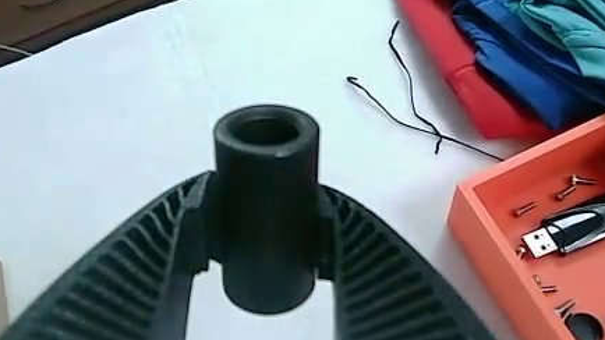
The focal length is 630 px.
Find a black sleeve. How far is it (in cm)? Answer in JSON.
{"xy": [268, 206], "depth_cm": 12.3}
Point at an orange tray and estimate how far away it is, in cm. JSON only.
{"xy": [484, 219], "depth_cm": 28.3}
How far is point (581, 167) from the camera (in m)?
0.332
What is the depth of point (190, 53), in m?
0.417
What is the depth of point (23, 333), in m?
0.088
